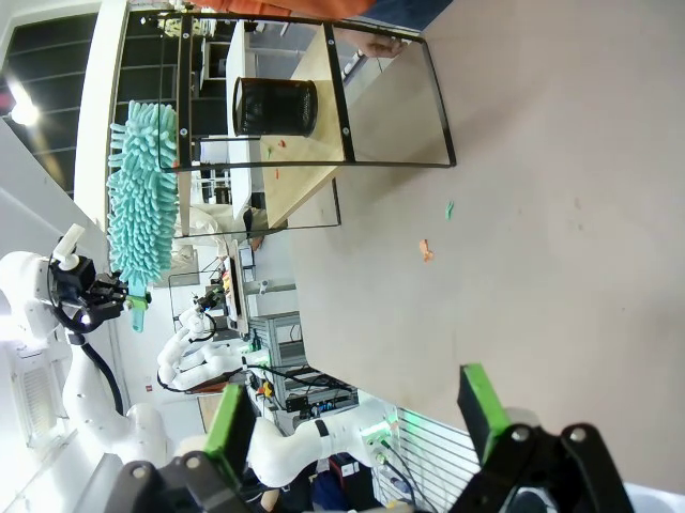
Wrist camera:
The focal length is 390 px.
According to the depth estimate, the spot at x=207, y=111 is 526.7 cm from the camera.
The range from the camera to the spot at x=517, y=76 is 36.3 cm.
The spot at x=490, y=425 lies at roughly 10.9 cm from the camera.
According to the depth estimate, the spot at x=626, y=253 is 27.8 cm from the camera.
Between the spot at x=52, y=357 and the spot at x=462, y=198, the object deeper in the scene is the spot at x=52, y=357.
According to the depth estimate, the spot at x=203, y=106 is 526.1 cm from the camera.
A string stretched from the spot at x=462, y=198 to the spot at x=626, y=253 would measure 23.6 cm.
